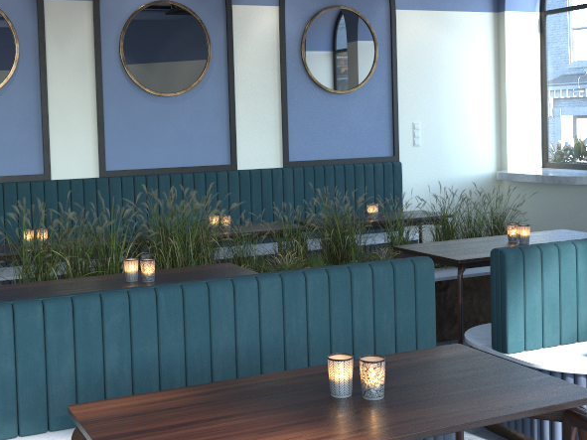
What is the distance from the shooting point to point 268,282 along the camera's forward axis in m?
3.68

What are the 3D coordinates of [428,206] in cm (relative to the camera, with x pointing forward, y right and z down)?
(918, 139, -15)

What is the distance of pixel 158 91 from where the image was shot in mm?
7765

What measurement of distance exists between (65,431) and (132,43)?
4910 millimetres

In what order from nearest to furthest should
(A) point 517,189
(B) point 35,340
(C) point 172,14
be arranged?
1. (B) point 35,340
2. (C) point 172,14
3. (A) point 517,189

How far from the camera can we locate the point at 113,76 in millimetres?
7583

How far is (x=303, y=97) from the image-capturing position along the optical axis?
8426 mm

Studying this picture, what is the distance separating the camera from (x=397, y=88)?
8.86 m

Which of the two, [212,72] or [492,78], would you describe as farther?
[492,78]

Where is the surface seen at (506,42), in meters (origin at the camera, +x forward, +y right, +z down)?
(9.32, 2.25, -1.88)

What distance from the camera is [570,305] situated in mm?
4429

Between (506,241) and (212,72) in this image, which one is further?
(212,72)

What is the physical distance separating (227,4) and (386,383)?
5781 millimetres

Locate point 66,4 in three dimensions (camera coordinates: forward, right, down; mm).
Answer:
(7341, -1940, -1836)

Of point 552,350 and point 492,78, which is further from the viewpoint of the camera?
point 492,78

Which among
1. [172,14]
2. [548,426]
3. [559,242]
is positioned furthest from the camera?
[172,14]

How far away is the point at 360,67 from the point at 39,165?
3.27 metres

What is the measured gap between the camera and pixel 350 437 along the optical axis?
2371 millimetres

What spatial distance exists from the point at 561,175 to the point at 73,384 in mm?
6206

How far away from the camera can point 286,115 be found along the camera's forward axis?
8339 mm

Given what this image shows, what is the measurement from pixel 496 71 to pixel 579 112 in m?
0.96

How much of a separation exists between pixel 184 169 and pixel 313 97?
4.88ft

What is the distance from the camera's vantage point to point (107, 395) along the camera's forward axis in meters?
3.42
